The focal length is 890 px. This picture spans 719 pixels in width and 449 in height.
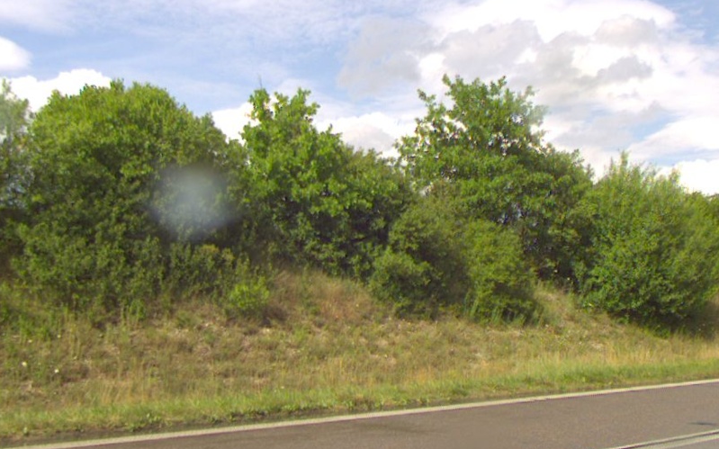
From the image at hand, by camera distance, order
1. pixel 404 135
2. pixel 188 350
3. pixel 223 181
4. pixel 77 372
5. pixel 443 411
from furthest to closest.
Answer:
pixel 404 135 → pixel 223 181 → pixel 188 350 → pixel 77 372 → pixel 443 411

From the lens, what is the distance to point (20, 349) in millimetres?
15259

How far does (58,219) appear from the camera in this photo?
18154 mm

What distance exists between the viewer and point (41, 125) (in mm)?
18453

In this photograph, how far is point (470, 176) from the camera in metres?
29.9

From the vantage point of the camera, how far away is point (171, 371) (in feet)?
53.2

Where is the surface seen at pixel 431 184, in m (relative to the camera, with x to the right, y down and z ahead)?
(2.29, -1.19, 29.55)

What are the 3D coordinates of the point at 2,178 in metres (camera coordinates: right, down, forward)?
(-7.24, -0.90, 17.69)

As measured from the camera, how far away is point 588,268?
30.9m

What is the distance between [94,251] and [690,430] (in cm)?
1231

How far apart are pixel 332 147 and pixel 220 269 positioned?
174 inches

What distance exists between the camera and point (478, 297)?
83.1ft

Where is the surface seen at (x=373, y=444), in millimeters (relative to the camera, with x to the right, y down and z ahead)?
(132, 2160, 9042)

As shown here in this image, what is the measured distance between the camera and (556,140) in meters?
29.7

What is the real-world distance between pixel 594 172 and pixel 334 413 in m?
23.6

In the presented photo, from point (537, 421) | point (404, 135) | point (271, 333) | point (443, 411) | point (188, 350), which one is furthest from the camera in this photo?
point (404, 135)

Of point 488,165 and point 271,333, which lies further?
point 488,165

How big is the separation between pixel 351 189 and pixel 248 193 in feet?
8.98

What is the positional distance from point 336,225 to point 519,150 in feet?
34.1

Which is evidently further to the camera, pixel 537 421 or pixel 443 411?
pixel 443 411

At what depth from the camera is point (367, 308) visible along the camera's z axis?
22585mm

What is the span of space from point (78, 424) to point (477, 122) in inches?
859

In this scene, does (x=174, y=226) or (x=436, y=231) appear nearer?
(x=174, y=226)
